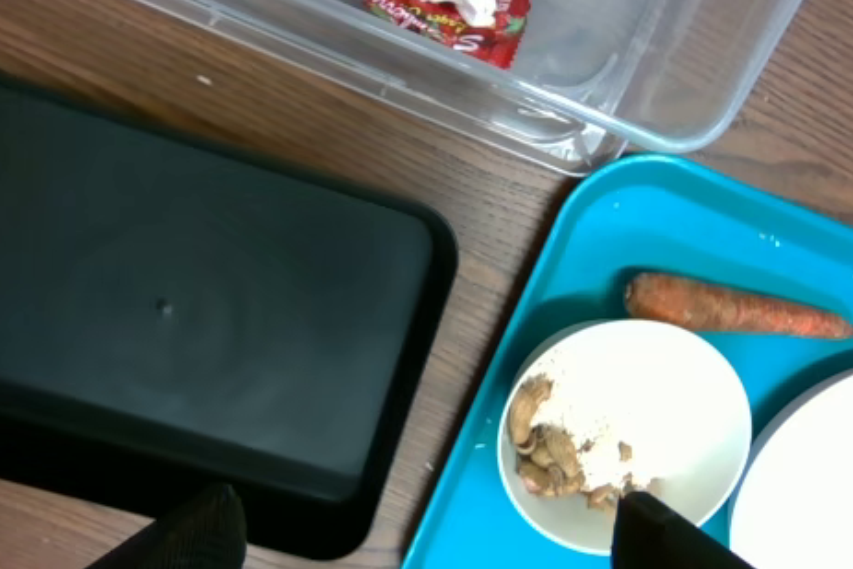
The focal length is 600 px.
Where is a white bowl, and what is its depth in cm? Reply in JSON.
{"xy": [677, 378], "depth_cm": 29.6}
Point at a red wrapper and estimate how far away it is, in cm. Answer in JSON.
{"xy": [426, 17], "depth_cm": 25.0}
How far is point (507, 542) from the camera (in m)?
0.34
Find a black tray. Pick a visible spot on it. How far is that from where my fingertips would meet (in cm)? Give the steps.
Where the fingertips would meet: pixel (424, 515), depth: about 9.5 cm
Black tray: pixel (94, 422), depth: about 32.3 cm
Ahead = object depth - fingertip depth = 32.3 - 9.5 = 22.8 cm
Right of the fingertips: about -18.1 cm
Down from the fingertips: about 3.1 cm
Distance = sqrt(ahead^2 + right^2 + down^2) = sqrt(22.8^2 + (-18.1)^2 + 3.1^2) = 29.3 cm
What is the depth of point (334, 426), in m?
0.33
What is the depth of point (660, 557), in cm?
7.8
